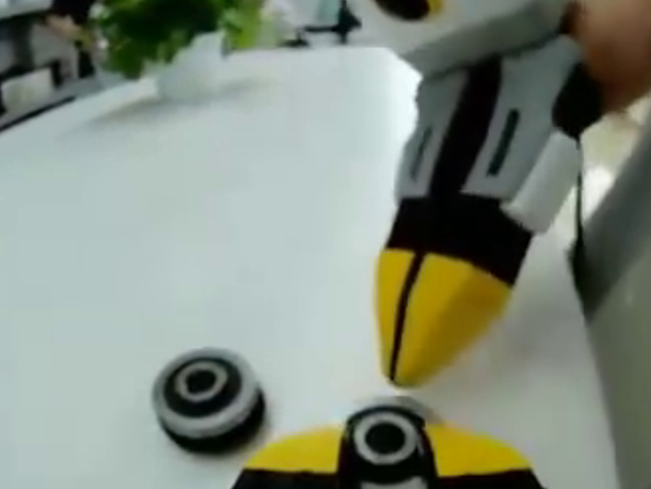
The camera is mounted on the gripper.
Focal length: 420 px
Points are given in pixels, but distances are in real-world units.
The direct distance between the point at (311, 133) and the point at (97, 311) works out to 34.0 centimeters.
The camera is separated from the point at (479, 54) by 14.4 centimeters.
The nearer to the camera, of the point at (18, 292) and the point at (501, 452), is the point at (501, 452).
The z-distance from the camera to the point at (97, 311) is 21.9 centimeters.
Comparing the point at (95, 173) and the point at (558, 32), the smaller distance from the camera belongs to the point at (558, 32).
